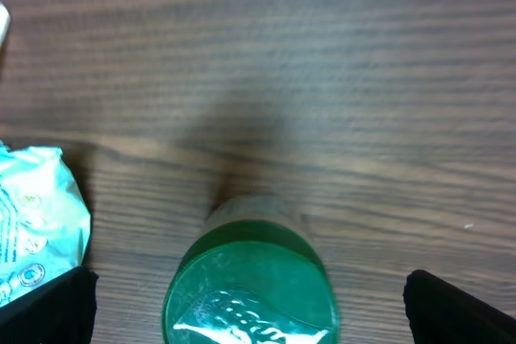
- end effector tip to the green-lidded jar at [250, 296] distance: 0.2 inches
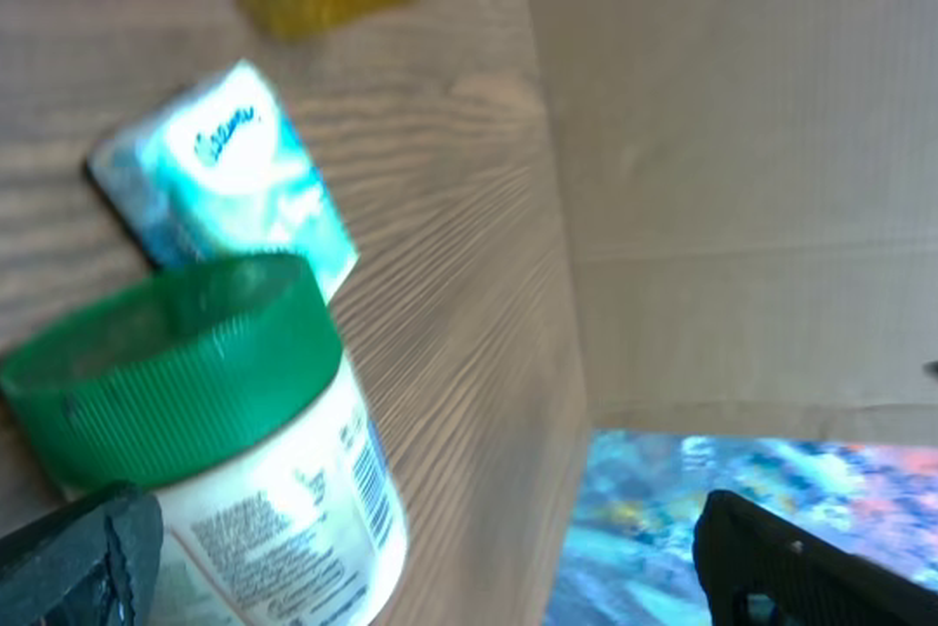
- end effector tip to the teal packet at [205, 174] distance: 3.9 inches
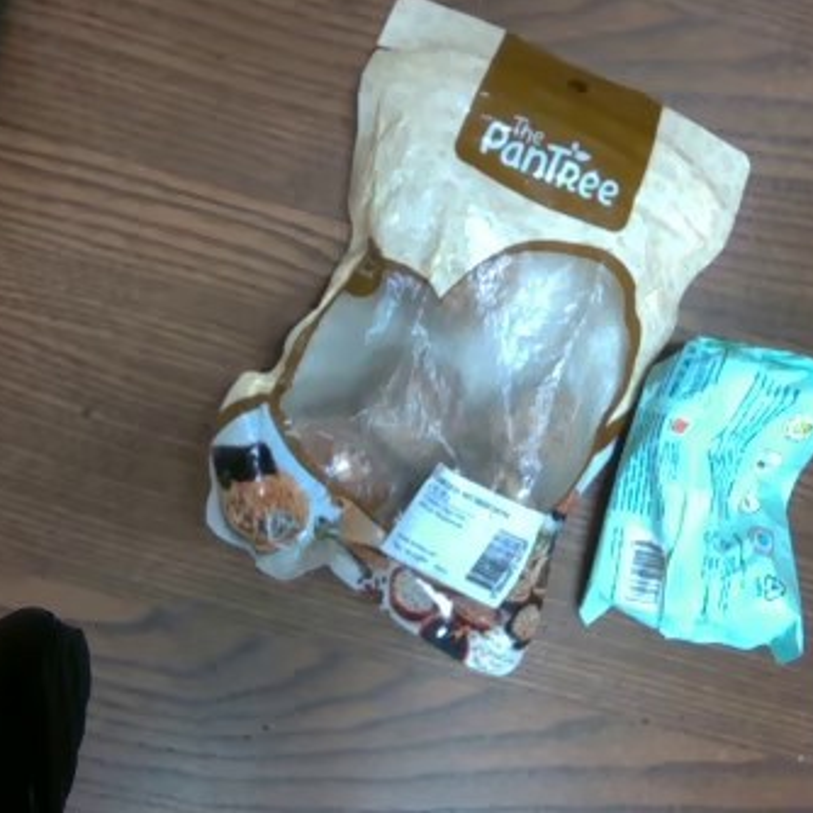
- end effector tip to the beige Pantree snack bag at [410, 449] distance: 7.1 inches
